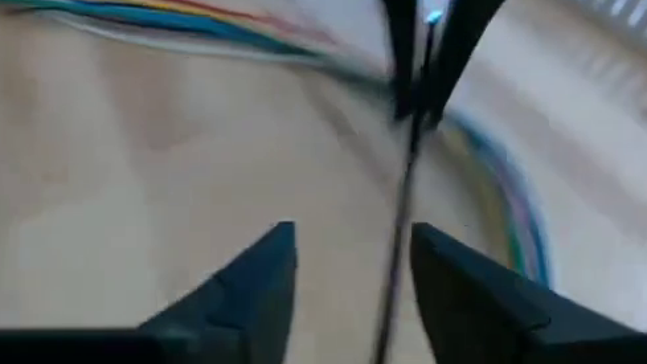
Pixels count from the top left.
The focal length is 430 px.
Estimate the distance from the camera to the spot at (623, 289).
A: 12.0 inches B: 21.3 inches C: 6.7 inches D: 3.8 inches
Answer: C
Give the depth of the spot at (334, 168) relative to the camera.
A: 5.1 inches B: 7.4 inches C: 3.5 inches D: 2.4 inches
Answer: B
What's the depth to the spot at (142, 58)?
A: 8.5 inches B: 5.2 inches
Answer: A
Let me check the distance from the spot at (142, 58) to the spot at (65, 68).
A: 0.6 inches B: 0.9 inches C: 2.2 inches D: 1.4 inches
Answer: D
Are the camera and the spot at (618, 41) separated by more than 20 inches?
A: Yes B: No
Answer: B
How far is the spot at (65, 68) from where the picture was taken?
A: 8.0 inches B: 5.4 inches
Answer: A
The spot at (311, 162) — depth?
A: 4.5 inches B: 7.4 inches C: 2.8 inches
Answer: B
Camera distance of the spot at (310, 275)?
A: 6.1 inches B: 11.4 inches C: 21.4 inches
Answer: A
